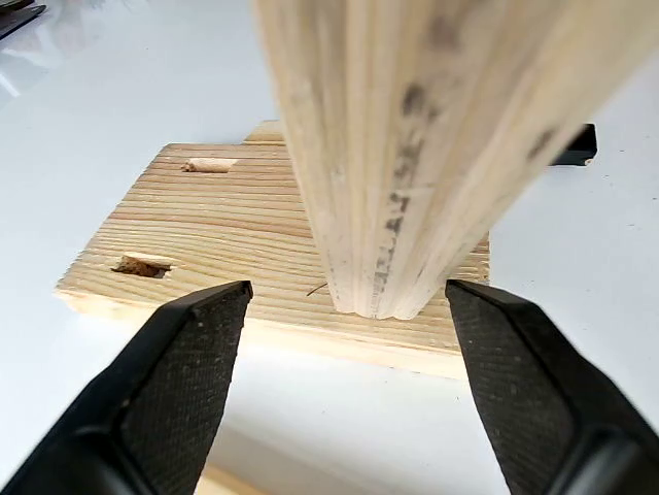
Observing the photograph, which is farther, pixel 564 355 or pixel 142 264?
pixel 142 264

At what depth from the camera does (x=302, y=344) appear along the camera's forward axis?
0.518ft

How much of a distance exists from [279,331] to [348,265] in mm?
74

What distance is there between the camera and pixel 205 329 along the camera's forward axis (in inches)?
2.81

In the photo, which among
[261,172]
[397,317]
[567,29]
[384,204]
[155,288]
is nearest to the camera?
[567,29]

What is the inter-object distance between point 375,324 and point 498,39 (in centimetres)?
11.6

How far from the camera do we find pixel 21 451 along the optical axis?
0.157 metres

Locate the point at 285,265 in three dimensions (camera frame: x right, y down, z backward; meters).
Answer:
(-0.029, -0.001, -0.167)

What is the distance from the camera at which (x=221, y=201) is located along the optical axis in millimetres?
200

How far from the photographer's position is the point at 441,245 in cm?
8.3

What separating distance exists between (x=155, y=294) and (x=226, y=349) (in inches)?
4.28

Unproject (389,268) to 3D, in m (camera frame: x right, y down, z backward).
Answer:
(0.014, 0.000, -0.090)

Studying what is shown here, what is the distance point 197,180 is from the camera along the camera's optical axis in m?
0.215

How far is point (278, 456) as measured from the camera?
0.140 meters

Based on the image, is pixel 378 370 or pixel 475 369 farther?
pixel 378 370

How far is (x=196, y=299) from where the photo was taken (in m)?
0.076

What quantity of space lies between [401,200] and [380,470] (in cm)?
11.9

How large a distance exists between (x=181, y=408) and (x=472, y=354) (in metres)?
0.069

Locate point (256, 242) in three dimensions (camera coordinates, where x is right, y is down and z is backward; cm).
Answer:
(-4.7, -1.4, -17.8)

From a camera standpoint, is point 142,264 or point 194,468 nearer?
point 194,468

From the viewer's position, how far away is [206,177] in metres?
0.215

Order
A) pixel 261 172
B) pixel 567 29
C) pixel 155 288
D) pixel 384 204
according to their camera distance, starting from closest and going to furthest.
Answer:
pixel 567 29 < pixel 384 204 < pixel 155 288 < pixel 261 172
